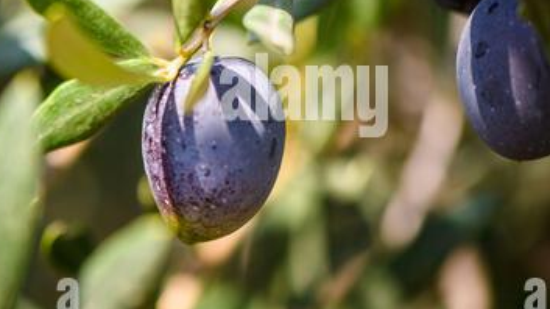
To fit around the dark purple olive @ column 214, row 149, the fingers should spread 2 centimeters.
